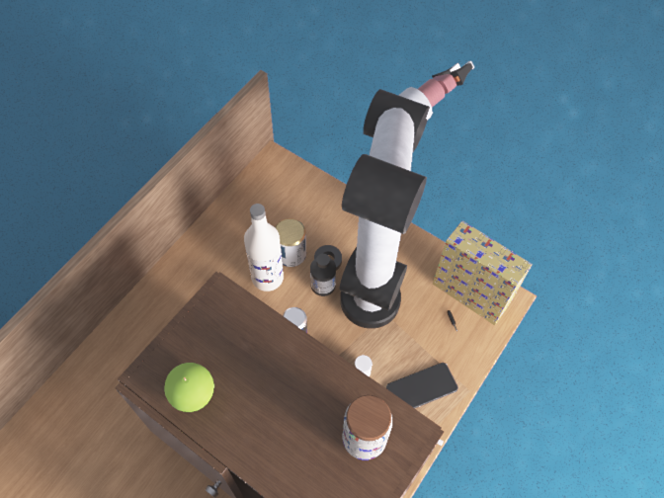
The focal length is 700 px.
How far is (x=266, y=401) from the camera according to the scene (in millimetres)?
1225

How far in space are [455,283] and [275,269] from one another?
0.41 metres

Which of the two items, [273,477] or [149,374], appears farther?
[149,374]

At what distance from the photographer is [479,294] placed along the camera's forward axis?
1.56 m

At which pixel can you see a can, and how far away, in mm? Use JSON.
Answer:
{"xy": [291, 241], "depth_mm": 1598}

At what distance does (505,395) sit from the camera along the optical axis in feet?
7.40

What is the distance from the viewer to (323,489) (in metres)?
1.16

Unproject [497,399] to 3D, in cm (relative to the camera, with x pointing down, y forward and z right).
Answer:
(48.0, 224.8, 52.7)

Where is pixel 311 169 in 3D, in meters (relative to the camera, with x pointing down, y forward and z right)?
(-0.207, 1.829, -0.053)

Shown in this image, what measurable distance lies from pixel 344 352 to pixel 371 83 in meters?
1.58

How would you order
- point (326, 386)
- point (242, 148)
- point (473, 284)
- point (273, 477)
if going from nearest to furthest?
point (273, 477) → point (326, 386) → point (473, 284) → point (242, 148)

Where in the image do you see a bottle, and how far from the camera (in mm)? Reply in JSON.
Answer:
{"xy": [263, 251], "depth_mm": 1493}

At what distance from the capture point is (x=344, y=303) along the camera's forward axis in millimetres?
1607

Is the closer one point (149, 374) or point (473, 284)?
point (149, 374)

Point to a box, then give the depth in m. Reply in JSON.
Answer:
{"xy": [479, 272], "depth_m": 1.494}

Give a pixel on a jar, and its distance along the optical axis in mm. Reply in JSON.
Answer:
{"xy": [367, 427], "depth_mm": 1071}

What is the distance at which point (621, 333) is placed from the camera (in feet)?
7.75

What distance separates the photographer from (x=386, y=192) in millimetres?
1177

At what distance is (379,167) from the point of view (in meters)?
1.19

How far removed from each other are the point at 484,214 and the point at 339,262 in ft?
3.49

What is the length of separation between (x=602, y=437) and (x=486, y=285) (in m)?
0.99
